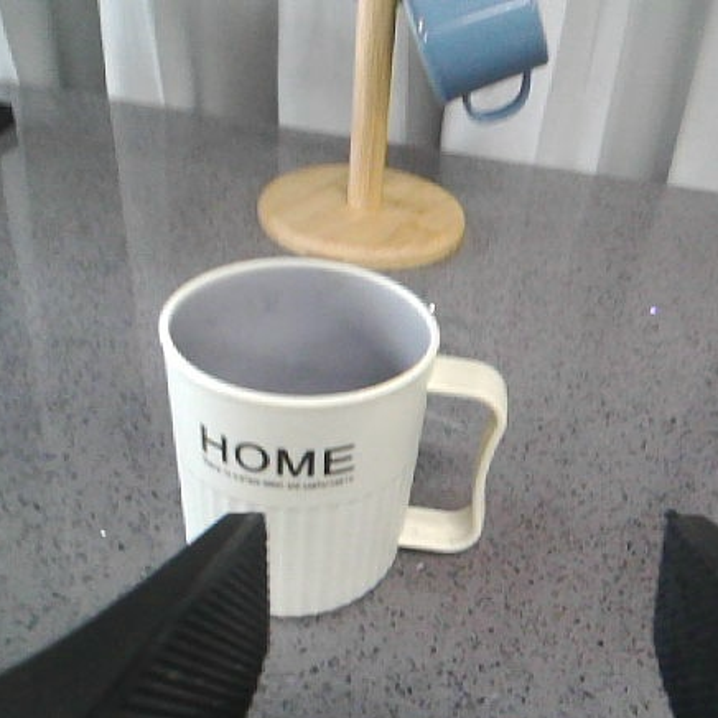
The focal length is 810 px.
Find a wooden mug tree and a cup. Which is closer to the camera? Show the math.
Wooden mug tree: pixel (363, 213), depth ≈ 51.5 cm
Cup: pixel (305, 363), depth ≈ 30.4 cm
Comparison: 30.4 < 51.5
Closer: cup
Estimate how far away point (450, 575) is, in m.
0.303
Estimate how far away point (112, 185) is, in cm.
52.4
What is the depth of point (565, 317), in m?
0.468
